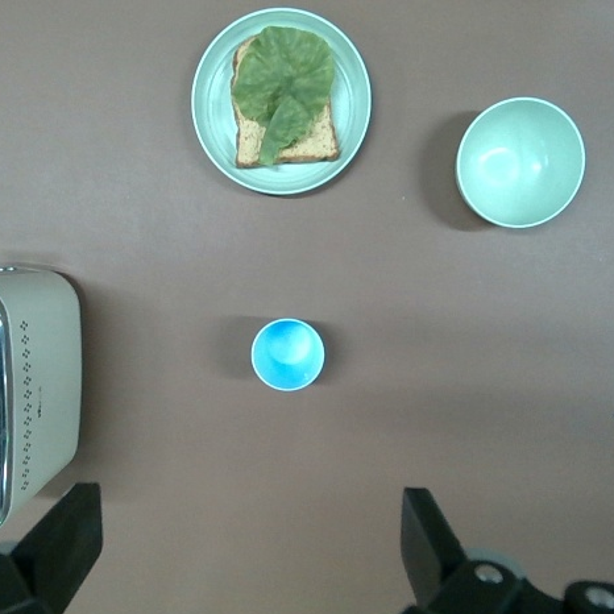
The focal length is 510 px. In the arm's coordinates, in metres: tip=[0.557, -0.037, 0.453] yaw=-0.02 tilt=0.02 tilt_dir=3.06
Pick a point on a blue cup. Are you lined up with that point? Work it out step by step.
Blue cup: at (287, 349)
Where the gripper would land: (283, 341)
Offset right in the image ≈ 0.005 m
Offset up in the image ≈ -0.010 m
Image right, in the arm's axes = (cos(yaw), sin(yaw)) = (cos(-0.02), sin(-0.02)) = (1.000, -0.020)
Image up, in the arm's axes = (-sin(yaw), cos(yaw)) = (0.020, 1.000)
Move = offset right × image right + offset up × image up = 0.005 × (1.000, -0.020) + (-0.010) × (0.020, 1.000) = (0.005, -0.010) m
Target = tip + move = (0.557, -0.037) + (0.005, -0.010) = (0.562, -0.047) m
Length of the move = √(0.005² + (-0.010)²) = 0.011 m
Lined up (within 0.02 m)? 0.011 < 0.02, so yes
